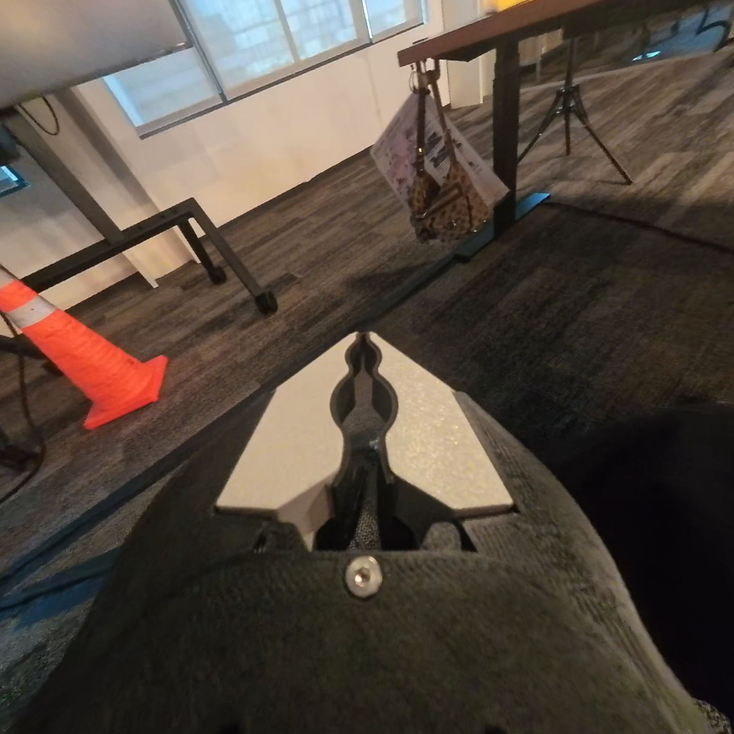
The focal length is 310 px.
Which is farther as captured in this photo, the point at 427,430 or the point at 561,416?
the point at 561,416

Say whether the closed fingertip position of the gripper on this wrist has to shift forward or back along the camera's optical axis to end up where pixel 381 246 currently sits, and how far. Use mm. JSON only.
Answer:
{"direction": "forward", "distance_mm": 1474}

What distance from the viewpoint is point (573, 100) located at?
1317 mm

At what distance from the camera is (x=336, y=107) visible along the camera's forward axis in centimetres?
286.3

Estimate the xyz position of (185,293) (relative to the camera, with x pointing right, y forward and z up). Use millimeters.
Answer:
(-1163, 1978, 470)

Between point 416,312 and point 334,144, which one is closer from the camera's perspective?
point 416,312

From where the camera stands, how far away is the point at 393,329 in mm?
1116

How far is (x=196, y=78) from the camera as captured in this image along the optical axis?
89.24 inches

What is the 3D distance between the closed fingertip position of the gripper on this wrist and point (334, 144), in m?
3.556

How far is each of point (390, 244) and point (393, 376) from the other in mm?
1632

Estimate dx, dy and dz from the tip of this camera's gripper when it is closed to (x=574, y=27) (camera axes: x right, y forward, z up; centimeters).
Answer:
(59.9, 73.6, 96.4)

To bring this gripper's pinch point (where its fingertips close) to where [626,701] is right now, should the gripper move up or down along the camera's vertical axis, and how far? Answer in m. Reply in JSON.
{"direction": "down", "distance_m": 0.057}

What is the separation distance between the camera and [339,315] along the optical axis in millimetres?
1285

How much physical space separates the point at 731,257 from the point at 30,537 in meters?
2.227

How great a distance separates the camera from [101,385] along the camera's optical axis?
1174 millimetres

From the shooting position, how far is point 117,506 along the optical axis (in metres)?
0.920

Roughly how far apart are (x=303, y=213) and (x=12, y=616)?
251.6 cm

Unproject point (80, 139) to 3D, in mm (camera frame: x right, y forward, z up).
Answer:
(-1723, 1854, 1368)

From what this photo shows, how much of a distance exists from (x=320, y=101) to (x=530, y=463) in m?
3.631

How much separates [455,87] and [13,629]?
4939 mm

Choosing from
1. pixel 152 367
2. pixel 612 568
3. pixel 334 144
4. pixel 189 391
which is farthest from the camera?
pixel 334 144

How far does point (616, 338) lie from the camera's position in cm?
81.8

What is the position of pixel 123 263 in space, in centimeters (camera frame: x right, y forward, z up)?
(-187.7, 237.2, 79.3)

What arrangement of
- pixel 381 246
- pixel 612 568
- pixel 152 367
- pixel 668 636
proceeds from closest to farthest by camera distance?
pixel 612 568 < pixel 668 636 < pixel 152 367 < pixel 381 246

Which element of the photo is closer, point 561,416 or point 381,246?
point 561,416

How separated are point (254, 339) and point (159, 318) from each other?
2.878 ft

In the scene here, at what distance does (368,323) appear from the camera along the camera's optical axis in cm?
118.2
